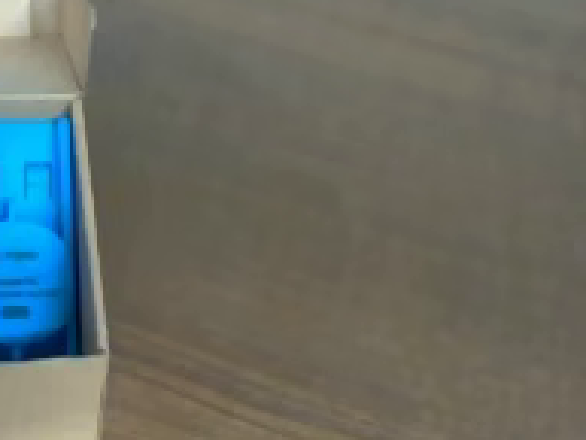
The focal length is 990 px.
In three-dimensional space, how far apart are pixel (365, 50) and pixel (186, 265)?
21.9 cm
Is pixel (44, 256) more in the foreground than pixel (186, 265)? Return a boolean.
True
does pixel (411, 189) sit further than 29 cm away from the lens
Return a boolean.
True
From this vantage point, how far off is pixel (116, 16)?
63.0 cm
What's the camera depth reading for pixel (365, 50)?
65.5 cm
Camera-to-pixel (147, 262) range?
51.1 cm
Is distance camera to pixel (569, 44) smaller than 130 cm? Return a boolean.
True
